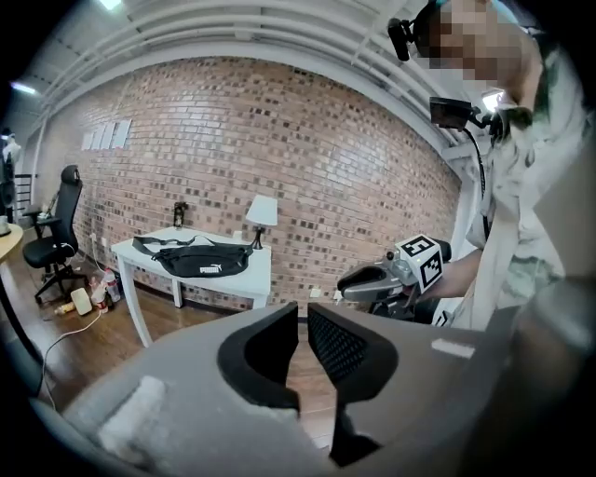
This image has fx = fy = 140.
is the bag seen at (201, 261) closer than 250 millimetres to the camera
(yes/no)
No.
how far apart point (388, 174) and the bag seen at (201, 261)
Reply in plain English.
Approximately 1596 millimetres.
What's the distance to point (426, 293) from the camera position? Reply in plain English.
About 194 millimetres.
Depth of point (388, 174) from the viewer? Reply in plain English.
It's about 1171 millimetres away.
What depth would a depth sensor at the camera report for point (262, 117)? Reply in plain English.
Around 868 millimetres.
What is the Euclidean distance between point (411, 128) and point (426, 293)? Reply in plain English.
That's roughly 1919 millimetres.
